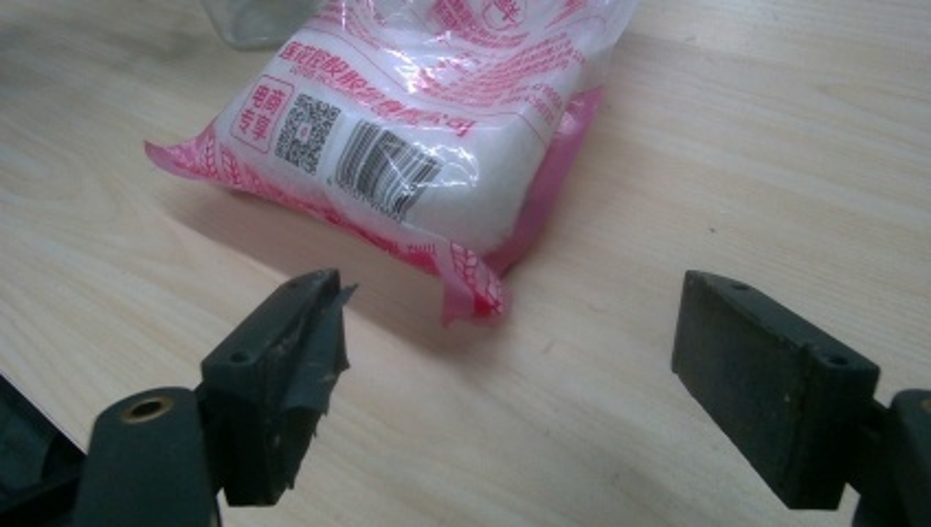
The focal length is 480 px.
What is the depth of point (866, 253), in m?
0.153
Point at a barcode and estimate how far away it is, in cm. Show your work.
Location: (385, 170)
Opposite edges: (366, 200), (401, 142)
Apparent size = √((401 - 366)² + (200 - 142)²) = 68 px
Actual size ≈ 1.9 cm
Depth = focal length · actual size / apparent size = 480 · 1.9 / 68 = 13.4 cm
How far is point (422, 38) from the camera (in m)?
0.180
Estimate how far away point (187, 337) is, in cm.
16.2
